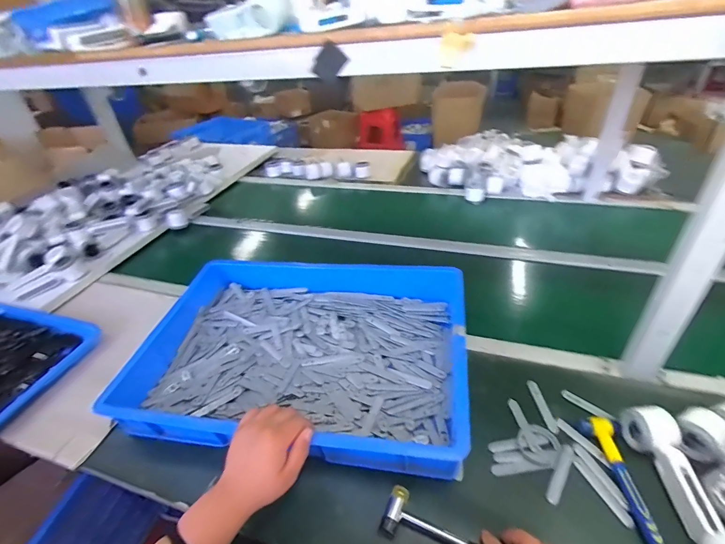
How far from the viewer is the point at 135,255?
3.794 feet

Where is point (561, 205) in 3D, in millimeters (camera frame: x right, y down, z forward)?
(649, -218, 1198)

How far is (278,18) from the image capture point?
0.607 metres

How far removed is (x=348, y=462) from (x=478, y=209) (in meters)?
0.984

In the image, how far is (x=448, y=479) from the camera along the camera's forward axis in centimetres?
54.0

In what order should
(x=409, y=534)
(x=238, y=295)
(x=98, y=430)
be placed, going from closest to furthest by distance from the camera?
(x=409, y=534), (x=98, y=430), (x=238, y=295)

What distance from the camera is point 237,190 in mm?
1538

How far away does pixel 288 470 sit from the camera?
0.490 metres

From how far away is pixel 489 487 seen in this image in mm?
535

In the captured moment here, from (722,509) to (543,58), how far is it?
0.607 metres

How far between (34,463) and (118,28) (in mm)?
1042

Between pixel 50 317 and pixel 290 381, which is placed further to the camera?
pixel 50 317

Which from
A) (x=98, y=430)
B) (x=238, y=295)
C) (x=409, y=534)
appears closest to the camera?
(x=409, y=534)

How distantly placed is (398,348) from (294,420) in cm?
27.8

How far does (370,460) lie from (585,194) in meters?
1.068

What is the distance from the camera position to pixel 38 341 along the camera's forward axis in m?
0.836

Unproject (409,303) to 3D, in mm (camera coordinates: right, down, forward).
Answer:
(106, 71, 832)

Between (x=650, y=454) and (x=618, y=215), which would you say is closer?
(x=650, y=454)

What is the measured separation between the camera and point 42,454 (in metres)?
0.630

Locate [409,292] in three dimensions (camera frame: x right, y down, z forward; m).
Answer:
(0.110, 0.048, 0.866)

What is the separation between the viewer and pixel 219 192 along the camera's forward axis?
1452 millimetres

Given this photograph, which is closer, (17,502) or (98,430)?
(98,430)

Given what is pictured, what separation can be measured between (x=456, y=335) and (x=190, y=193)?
1.124 metres
